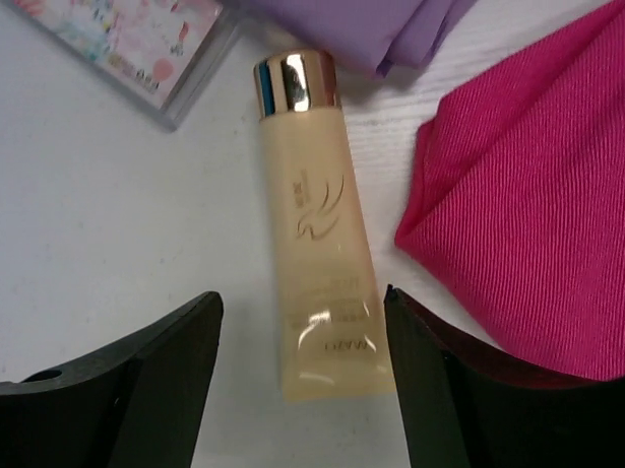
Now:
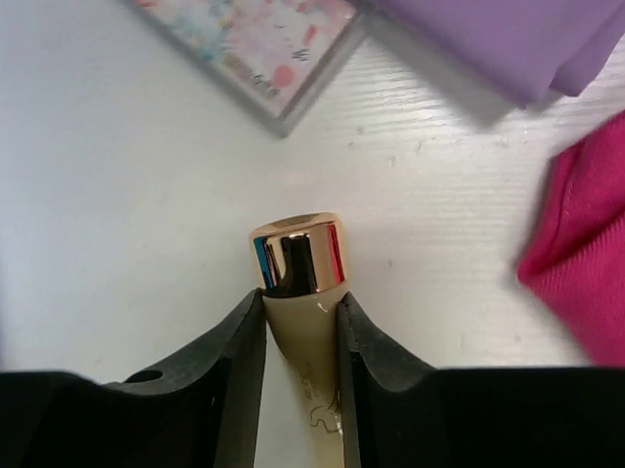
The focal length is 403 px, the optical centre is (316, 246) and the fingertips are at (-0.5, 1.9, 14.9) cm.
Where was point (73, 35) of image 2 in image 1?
out of view
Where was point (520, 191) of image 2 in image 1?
[393, 164]
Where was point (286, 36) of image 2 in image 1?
[162, 34]
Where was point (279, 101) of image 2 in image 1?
[161, 93]
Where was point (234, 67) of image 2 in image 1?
[117, 65]
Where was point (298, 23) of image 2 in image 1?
[172, 22]
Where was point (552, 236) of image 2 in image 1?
[419, 199]
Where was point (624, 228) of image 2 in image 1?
[470, 182]
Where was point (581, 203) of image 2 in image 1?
[437, 164]
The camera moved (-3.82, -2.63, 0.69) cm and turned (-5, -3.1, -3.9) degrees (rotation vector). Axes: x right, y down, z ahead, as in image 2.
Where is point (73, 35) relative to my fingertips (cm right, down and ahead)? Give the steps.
In image 1: out of view, so can't triangulate
Estimated depth ≈ 18.6 cm
Right of the camera ≈ -11.4 cm
Down from the camera ≈ -9.9 cm
From the fingertips = (right, down, depth) - fingertips = (-11.4, -9.9, 18.6) - (-0.5, 1.9, 14.9) = (-10.9, -11.8, 3.7) cm
Between the fingers? no
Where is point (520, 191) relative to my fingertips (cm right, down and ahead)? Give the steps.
In image 1: (393, 164)
Lens distortion: small
With the camera's turn undone = (393, 164) rotated by (5, 3.1, 3.9) degrees = (425, 132)
Disparity in x = 425 - 520 = -95 px
Pixels from centre = 425 - 316 = 109 px
Depth = (focal length · move right - pixels from centre · move ahead) / disparity = (403 · (-3.82) - 109 · 0.69) / (-95) = (-1539.46 - 75.21) / (-95) = -1614.67 / (-95) = 17.0 cm
Right of the camera = (x - centre x) · depth / focal length = (520 - 316) · 17.0 / 403 = 8.6 cm
Down from the camera = (y - centre y) · depth / focal length = (191 - 246) · 17.0 / 403 = -2.3 cm
From the fingertips = (right, down, depth) - fingertips = (8.6, -2.3, 17.0) - (-0.5, 1.9, 14.9) = (9.1, -4.2, 2.1) cm
Between the fingers? no
